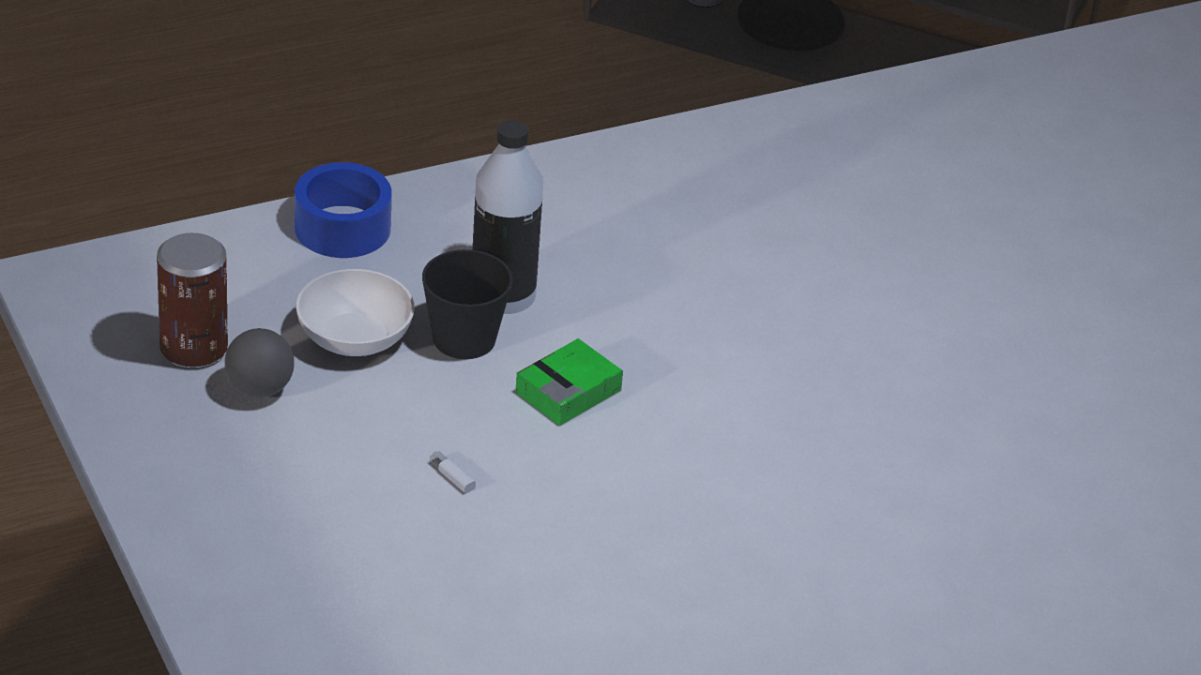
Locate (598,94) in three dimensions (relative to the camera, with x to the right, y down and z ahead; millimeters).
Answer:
(-4, -373, 4656)

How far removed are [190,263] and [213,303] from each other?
48mm

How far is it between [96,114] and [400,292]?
64.40 inches

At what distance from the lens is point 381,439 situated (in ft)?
9.499

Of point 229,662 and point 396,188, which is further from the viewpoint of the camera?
point 396,188

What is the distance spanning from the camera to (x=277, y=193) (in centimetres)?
441.1

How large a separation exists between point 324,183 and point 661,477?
52.2 centimetres

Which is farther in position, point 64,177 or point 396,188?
point 64,177

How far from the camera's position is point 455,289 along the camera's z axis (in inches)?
118.81

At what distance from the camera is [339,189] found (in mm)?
3156

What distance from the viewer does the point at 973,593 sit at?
2.786m

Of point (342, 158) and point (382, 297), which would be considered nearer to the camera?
point (382, 297)

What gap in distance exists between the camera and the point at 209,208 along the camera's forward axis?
437.3 cm

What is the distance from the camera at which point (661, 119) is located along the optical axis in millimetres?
3327

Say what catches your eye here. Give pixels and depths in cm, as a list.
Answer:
- cup (465,301): 302.7 cm
- box (569,382): 293.6 cm

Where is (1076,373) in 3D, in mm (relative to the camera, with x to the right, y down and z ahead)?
(476, 36, 3040)

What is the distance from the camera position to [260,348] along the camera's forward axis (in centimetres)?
288.8

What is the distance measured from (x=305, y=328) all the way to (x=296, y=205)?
0.189 m
